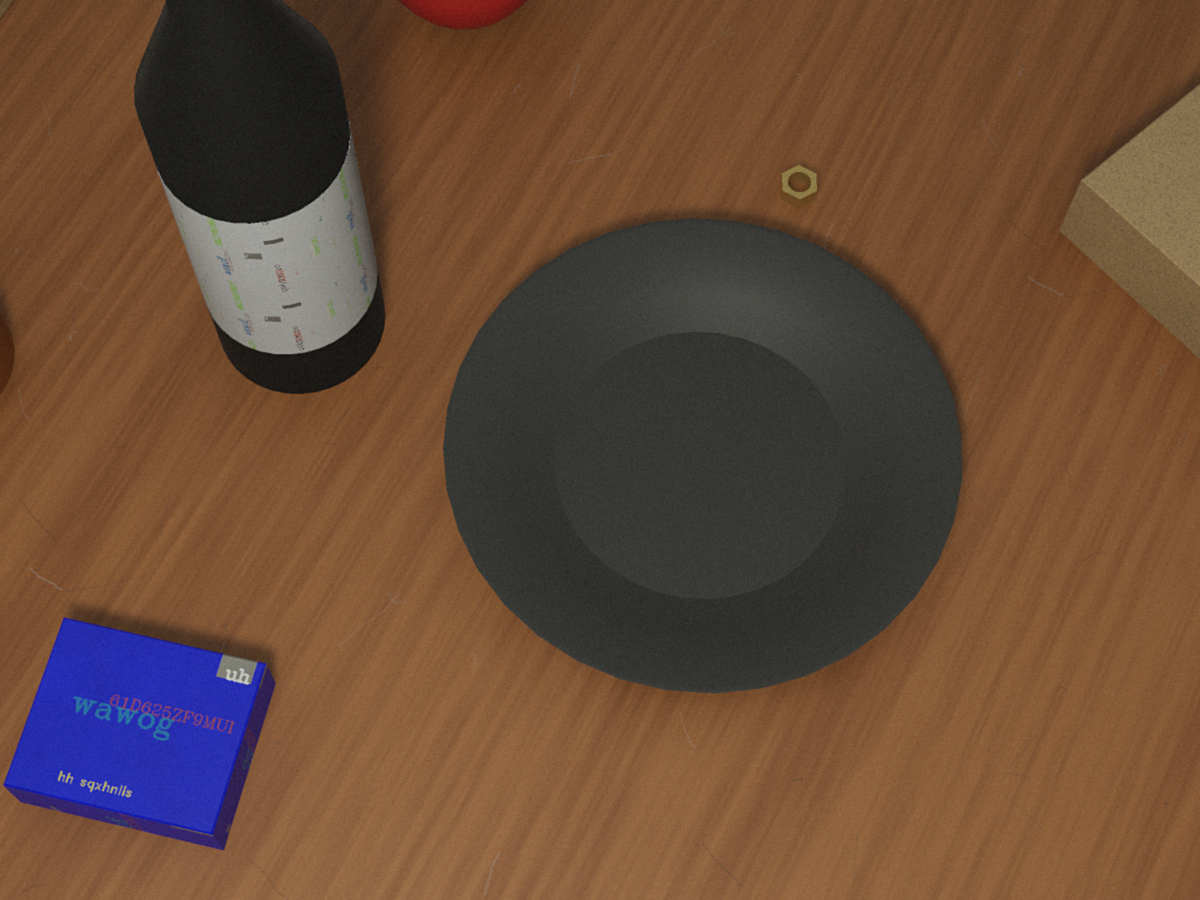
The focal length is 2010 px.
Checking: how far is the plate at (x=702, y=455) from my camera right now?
34.7 inches

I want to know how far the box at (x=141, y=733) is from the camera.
31.7 inches

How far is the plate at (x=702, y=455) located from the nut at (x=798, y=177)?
5.9 inches

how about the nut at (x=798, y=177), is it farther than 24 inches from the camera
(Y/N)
Y

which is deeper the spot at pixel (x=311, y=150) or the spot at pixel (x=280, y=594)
the spot at pixel (x=280, y=594)

